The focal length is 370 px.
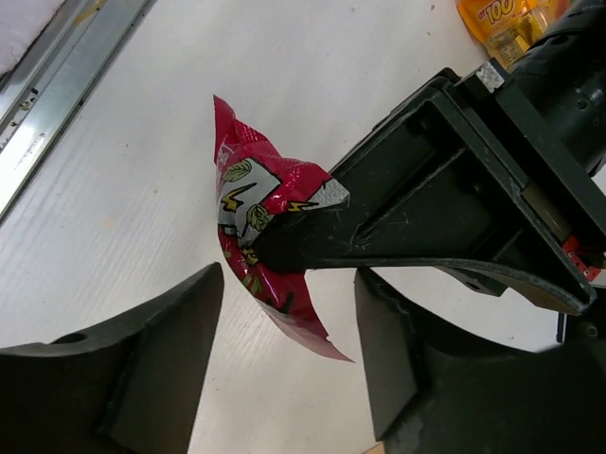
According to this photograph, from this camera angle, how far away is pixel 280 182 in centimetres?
12.5

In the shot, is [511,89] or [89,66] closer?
[511,89]

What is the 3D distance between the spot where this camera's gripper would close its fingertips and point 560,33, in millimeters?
154

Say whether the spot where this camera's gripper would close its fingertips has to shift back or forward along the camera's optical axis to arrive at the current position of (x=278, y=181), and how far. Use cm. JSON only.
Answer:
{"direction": "back", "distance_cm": 2.4}

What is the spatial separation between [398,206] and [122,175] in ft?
0.724

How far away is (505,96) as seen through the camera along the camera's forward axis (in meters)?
0.121

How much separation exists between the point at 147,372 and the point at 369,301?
0.066m

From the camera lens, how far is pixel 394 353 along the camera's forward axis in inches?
3.38

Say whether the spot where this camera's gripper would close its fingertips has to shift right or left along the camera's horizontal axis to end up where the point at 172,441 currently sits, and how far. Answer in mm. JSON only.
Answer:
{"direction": "left", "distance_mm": 26}

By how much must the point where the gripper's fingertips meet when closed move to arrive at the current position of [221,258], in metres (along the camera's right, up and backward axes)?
(-0.061, -0.005, -0.155)

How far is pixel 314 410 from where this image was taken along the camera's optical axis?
13.84 inches

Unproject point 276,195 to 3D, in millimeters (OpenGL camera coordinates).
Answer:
(-9, 12, -124)

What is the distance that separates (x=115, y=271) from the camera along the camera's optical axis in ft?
0.889

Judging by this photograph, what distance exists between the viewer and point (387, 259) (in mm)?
127

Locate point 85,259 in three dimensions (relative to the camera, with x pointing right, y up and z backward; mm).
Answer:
(-155, -19, -262)

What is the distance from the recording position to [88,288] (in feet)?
0.865

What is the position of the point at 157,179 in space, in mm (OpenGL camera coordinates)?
(-111, 41, -281)

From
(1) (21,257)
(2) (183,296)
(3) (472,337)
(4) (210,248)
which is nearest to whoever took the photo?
(3) (472,337)

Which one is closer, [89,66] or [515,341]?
[89,66]

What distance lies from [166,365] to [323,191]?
0.070 m

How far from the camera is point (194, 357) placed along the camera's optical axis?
108 mm

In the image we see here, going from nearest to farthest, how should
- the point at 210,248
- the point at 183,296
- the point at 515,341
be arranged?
the point at 183,296 → the point at 210,248 → the point at 515,341

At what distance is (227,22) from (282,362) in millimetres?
294

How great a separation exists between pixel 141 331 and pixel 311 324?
0.063 m

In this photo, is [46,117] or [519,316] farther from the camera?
[519,316]

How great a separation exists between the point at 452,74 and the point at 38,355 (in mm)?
135

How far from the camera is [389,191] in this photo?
0.128m
